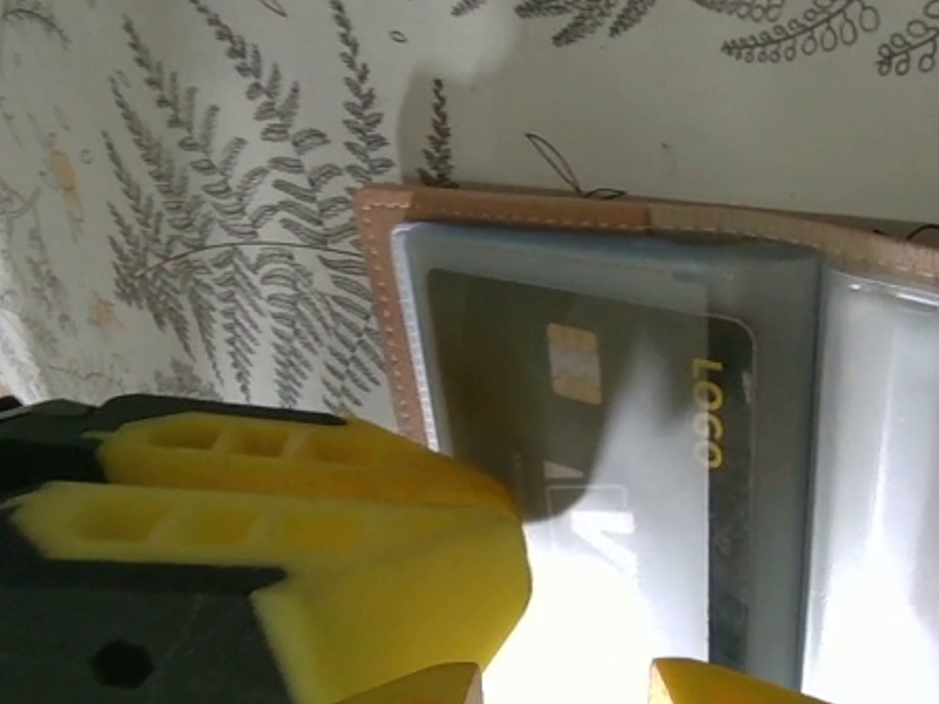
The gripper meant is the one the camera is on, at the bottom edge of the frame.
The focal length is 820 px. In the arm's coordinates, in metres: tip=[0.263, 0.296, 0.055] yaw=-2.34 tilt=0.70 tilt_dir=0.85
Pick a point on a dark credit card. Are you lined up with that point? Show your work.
Dark credit card: pixel (604, 407)
Where the gripper would land if lowered vertically: (701, 569)
Gap right in the image ≈ -0.016 m
Gap up in the image ≈ 0.021 m
Image right, in the arm's axes = (cos(yaw), sin(yaw)) = (cos(-2.34), sin(-2.34)) = (-0.696, -0.718)
Image up, in the arm's axes = (-sin(yaw), cos(yaw)) = (0.718, -0.696)
Move = gap right × image right + gap up × image up = -0.016 × (-0.696, -0.718) + 0.021 × (0.718, -0.696) = (0.026, -0.003) m
New position = tip + move = (0.263, 0.296) + (0.026, -0.003) = (0.289, 0.293) m
Distance to move = √(0.026² + (-0.003)²) = 0.026 m
Lined up (within 0.02 m)? 0.026 ≥ 0.02, so no
